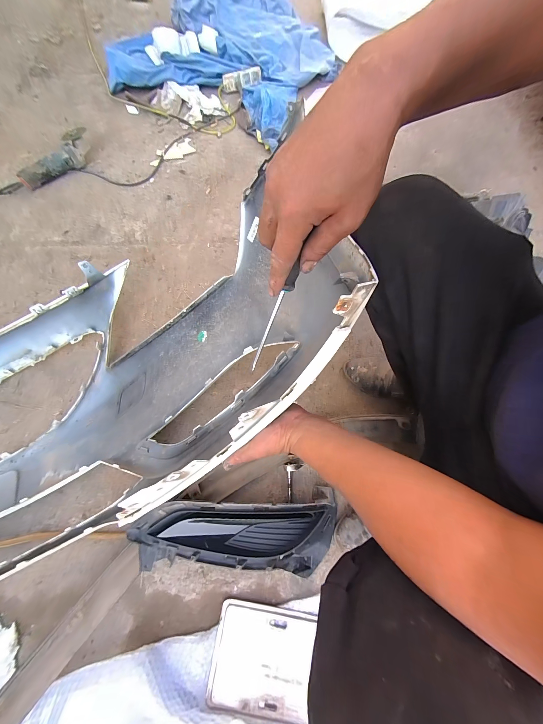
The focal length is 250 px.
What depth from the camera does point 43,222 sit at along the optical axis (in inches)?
33.76

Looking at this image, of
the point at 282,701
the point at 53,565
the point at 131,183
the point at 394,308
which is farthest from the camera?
the point at 131,183

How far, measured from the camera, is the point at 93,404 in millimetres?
615

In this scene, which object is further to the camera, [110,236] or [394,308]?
[110,236]

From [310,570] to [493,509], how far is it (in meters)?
0.434

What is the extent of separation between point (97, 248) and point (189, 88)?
0.921 metres

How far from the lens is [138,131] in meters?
1.032

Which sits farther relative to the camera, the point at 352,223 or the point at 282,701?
the point at 282,701

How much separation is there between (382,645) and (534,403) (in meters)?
0.220

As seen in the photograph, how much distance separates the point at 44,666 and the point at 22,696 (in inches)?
1.55

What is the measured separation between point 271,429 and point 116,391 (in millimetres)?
457

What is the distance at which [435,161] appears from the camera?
36.61 inches

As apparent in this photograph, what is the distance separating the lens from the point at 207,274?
2.586ft

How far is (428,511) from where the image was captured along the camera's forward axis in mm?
218

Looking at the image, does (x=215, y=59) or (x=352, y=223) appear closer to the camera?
(x=352, y=223)

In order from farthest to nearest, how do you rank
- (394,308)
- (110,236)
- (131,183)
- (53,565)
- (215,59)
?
(215,59)
(131,183)
(110,236)
(53,565)
(394,308)

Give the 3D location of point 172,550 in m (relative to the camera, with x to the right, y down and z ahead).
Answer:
(-0.196, 0.369, 0.484)

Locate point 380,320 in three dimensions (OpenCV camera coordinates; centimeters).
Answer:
(17.8, -6.7, 40.5)

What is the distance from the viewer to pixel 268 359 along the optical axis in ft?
2.228

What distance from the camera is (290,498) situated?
57.6 centimetres

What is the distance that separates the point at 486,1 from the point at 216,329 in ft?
1.772

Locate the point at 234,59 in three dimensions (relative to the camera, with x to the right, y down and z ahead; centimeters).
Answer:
(-16.2, -132.5, 108.0)

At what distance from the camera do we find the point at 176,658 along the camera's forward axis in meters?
0.458
